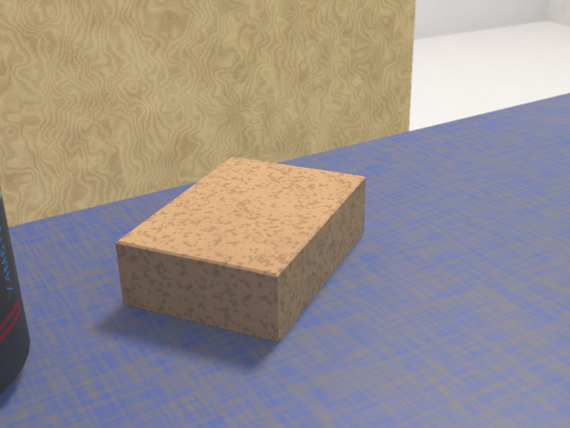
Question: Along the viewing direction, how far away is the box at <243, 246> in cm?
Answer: 28.5cm.

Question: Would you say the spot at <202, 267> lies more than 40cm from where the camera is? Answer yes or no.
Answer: No.

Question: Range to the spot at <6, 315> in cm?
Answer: 24.6cm.

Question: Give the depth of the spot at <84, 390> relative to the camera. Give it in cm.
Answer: 25.7cm.

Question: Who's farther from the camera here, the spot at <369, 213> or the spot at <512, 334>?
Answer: The spot at <369, 213>.

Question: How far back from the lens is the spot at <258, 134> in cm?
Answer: 72.5cm.

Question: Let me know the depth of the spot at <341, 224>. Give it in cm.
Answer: 32.2cm.

